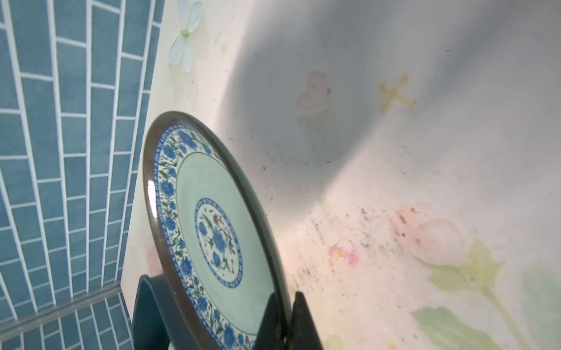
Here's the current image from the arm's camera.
deeper object, the point at (353, 272) vs the point at (51, 319) ... point at (51, 319)
depth at the point at (308, 138) (m) ... 0.20
the point at (32, 105) or the point at (33, 248) in front ... point at (32, 105)
estimated depth of the point at (123, 279) (m) ... 0.80
